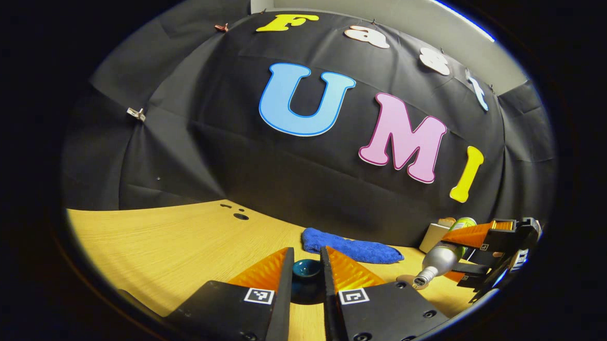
direct distance point [290, 215]–the blue cloth at [352, 247]: 27.9 centimeters
the blue cloth at [352, 247] z-depth: 45.0 centimeters
the teacup lid at [306, 270] camera range: 11.3 centimeters
d(the teacup lid at [306, 270], point [324, 89]): 64.0 centimeters
point [253, 150] z-depth: 59.7 centimeters
sensor-to-point [268, 102] distance: 56.2 centimeters
point [349, 139] distance from viewpoint: 56.8 centimeters
point [324, 89] distance from viewpoint: 56.4 centimeters
